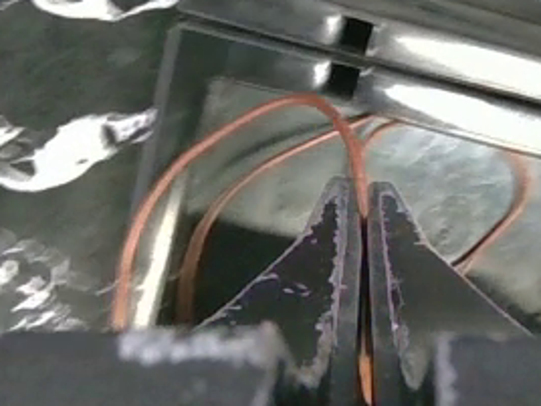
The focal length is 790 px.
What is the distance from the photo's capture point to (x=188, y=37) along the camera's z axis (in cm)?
15.2

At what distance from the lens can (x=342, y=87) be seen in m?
0.16

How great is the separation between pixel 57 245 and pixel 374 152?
0.10m

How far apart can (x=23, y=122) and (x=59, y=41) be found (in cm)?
2.7

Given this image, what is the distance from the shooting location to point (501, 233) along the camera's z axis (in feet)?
0.82

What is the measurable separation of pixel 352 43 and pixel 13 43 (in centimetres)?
12.1

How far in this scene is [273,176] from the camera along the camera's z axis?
243 millimetres

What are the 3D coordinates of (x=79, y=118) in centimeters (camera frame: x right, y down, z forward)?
(-5.6, -2.6, 24.0)

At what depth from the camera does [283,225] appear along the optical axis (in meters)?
0.25

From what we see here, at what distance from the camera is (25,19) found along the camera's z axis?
0.753ft

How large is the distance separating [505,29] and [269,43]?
82 millimetres

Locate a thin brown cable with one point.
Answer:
(257, 116)

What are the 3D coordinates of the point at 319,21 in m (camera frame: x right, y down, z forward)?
(0.009, -0.035, 0.149)

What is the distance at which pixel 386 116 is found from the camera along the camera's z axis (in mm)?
156

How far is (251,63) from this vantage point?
6.04 inches
